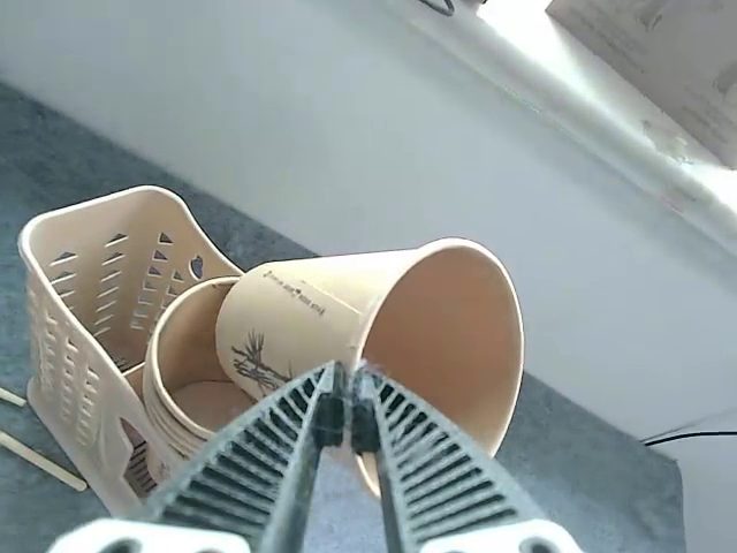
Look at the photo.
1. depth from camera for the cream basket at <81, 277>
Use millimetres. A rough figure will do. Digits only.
271
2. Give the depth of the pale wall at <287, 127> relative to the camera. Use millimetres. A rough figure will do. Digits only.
420
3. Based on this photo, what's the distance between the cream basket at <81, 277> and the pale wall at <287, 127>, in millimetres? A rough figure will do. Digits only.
208
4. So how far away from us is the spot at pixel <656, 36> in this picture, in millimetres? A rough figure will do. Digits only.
338
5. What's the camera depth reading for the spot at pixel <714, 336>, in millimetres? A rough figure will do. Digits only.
466
